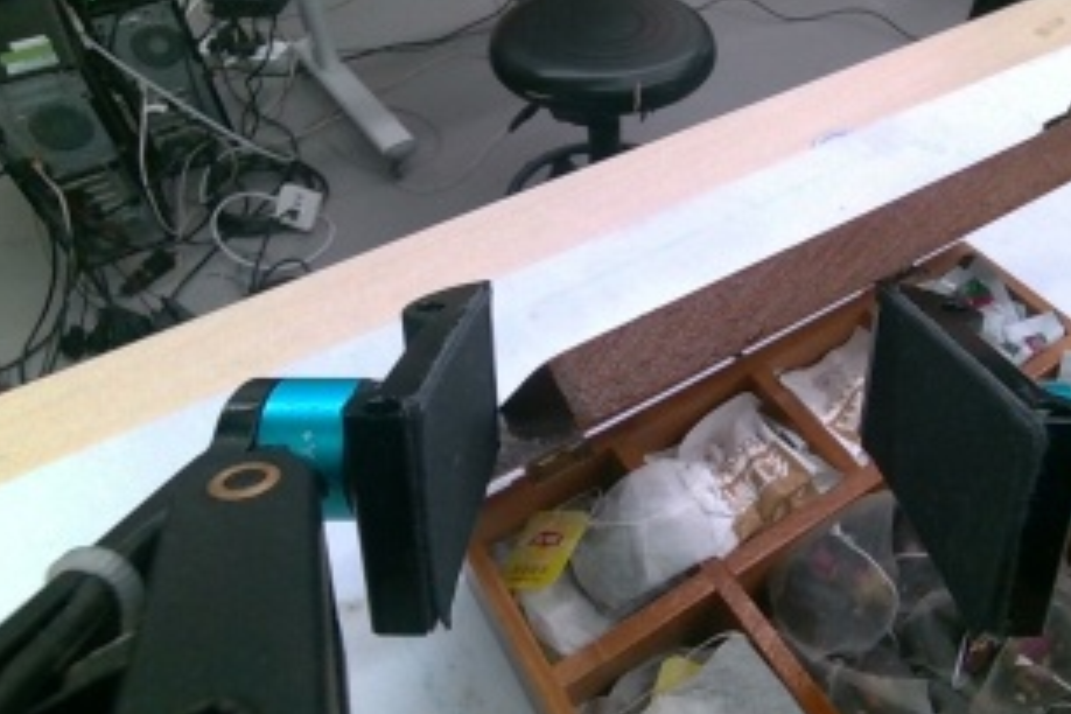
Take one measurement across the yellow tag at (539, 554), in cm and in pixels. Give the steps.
True span ≈ 2.8 cm
Edge pixels: (521, 588), (563, 512)
Span in the image = √((563 - 521)² + (588 - 512)²) = 87 px
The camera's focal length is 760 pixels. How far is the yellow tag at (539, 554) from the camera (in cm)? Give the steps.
Depth = focal length · true span / span in the image = 760 · 2.8 / 87 = 24.5 cm
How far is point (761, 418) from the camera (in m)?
0.29
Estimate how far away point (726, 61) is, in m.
1.82
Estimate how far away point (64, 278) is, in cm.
130.8
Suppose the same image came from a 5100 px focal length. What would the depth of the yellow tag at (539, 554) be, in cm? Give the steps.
Depth = focal length · true span / span in the image = 5100 · 2.8 / 87 = 164.1 cm
